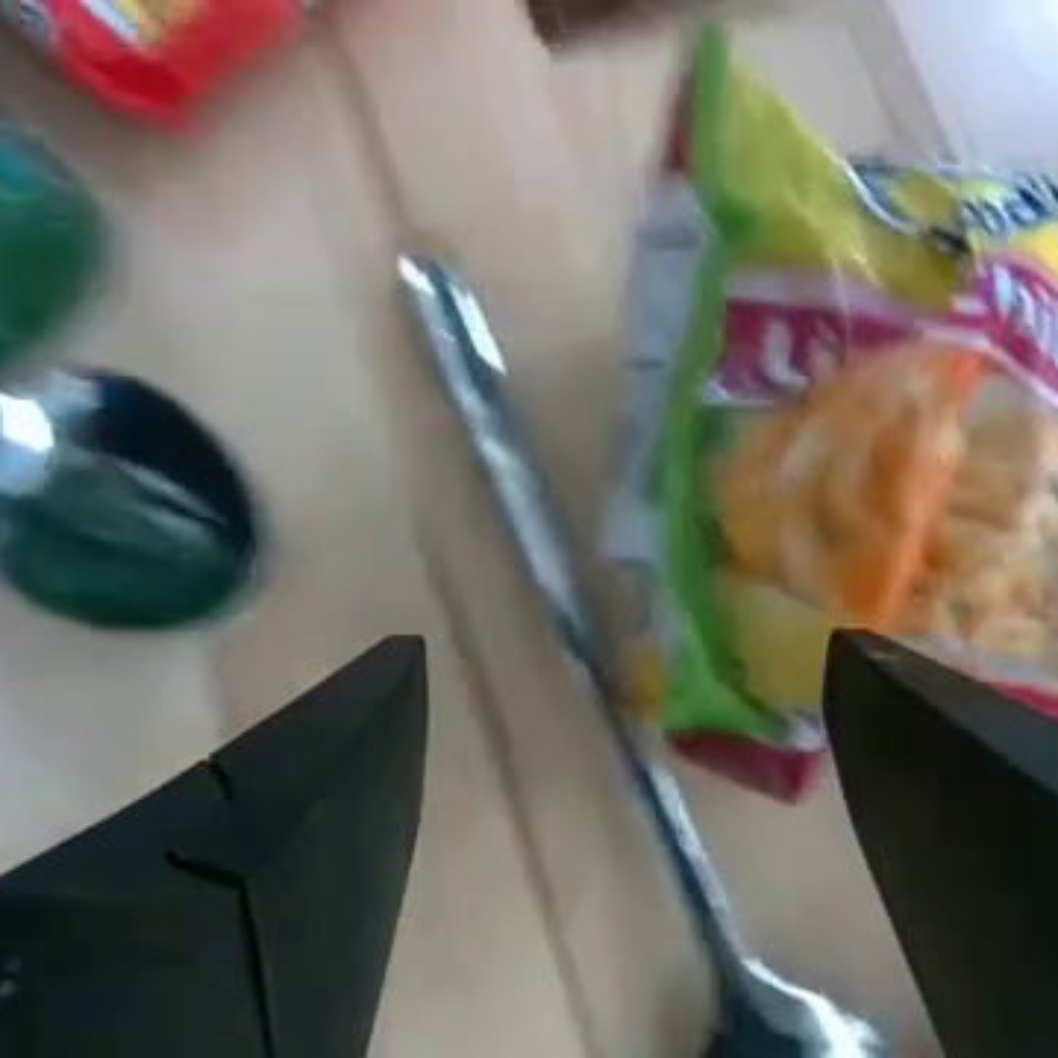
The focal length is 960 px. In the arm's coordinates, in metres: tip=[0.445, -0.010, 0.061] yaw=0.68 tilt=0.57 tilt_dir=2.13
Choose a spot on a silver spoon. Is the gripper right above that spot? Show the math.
Silver spoon: at (512, 474)
Spot straight below the gripper: (586, 698)
Gap right in the picture ≈ -0.014 m
Gap up in the picture ≈ 0.041 m
Picture right, in the arm's axes = (cos(yaw), sin(yaw)) = (cos(0.68), sin(0.68)) = (0.778, 0.629)
Picture up, in the arm's axes = (-sin(yaw), cos(yaw)) = (-0.629, 0.778)
Move = gap right × picture right + gap up × picture up = -0.014 × (0.778, 0.629) + 0.041 × (-0.629, 0.778) = (-0.037, 0.023) m
Target = tip + move = (0.445, -0.010) + (-0.037, 0.023) = (0.408, 0.013) m
Distance to move = √((-0.037)² + 0.023²) = 0.044 m
Lined up (within 0.02 m)? 0.044 ≥ 0.02, so no
